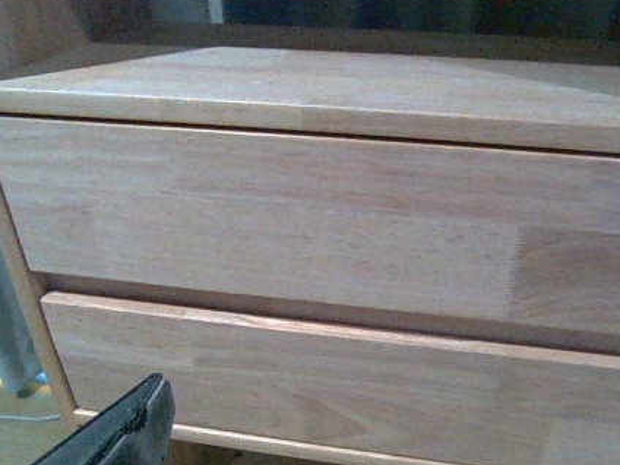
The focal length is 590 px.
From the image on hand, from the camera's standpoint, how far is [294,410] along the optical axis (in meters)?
0.495

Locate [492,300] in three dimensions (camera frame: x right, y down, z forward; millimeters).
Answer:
(129, 48, 402)

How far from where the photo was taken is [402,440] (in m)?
0.484

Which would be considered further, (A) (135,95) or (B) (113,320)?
(B) (113,320)

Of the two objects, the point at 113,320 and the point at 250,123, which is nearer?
the point at 250,123

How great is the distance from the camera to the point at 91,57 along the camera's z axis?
50.9cm

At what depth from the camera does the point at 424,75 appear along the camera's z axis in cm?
44.7

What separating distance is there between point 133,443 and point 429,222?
0.322 metres

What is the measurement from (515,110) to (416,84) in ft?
0.273

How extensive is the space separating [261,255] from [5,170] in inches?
7.87

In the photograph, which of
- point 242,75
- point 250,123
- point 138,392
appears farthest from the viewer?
point 242,75

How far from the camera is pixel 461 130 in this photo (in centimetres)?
35.6

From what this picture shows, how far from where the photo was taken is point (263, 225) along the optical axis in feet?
1.369

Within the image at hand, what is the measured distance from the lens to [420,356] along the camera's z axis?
0.437 metres

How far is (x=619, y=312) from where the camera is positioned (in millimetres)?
384

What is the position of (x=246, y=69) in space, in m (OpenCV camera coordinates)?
(-0.048, -0.125, 0.465)

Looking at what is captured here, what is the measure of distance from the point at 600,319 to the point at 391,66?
25.1cm

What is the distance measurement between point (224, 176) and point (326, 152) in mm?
75

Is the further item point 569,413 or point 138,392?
point 569,413

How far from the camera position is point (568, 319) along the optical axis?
39.6 centimetres

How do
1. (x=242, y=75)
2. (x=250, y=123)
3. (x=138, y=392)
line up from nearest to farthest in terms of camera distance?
1. (x=138, y=392)
2. (x=250, y=123)
3. (x=242, y=75)

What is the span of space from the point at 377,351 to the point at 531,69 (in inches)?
9.96

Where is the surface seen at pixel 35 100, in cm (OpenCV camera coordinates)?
(-18.6, -9.0, 41.8)
